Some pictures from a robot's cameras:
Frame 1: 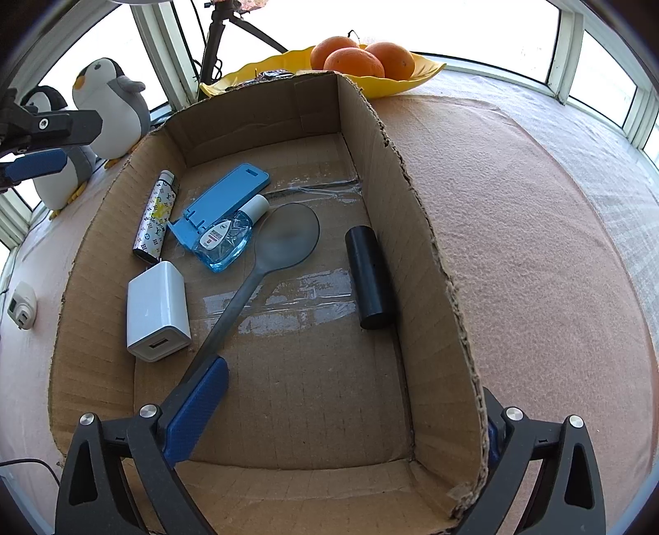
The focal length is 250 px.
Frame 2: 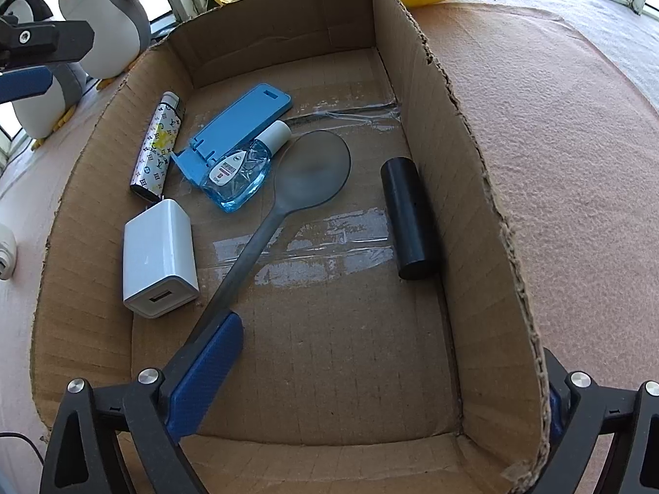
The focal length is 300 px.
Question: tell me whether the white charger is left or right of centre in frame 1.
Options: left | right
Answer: left

